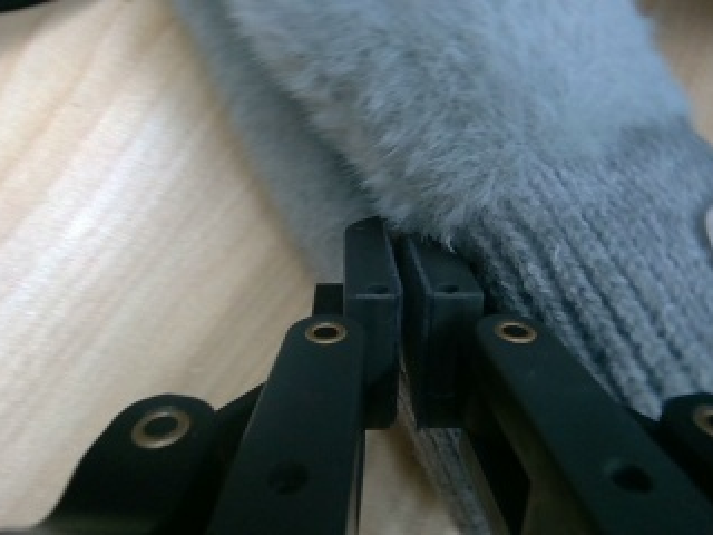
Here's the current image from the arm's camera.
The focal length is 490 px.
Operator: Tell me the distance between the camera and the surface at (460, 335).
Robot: About 0.081 m.
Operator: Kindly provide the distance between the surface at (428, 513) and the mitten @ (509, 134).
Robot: About 0.094 m.
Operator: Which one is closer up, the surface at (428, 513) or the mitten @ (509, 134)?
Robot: The mitten @ (509, 134).
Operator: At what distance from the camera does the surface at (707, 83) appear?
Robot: About 0.203 m.
